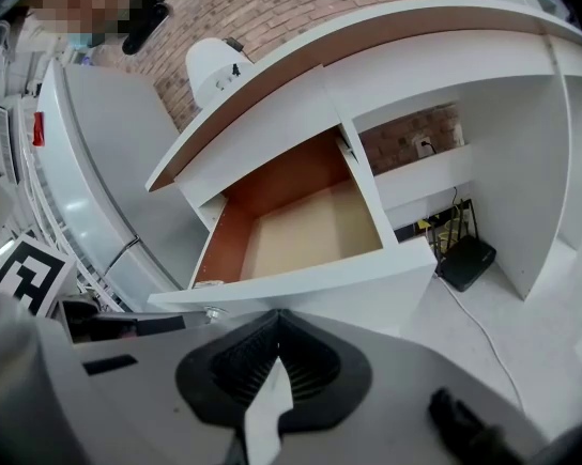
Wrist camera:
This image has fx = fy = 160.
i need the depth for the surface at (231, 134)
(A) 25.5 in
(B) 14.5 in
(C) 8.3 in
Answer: C
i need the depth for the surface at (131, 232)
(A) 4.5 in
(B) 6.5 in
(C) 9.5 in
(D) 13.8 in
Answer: D
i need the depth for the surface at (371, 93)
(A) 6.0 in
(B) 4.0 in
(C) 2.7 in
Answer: A
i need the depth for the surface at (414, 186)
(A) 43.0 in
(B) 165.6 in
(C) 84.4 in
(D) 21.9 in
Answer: D
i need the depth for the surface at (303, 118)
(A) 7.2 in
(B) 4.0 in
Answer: A
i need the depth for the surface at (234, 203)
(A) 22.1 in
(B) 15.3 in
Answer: B
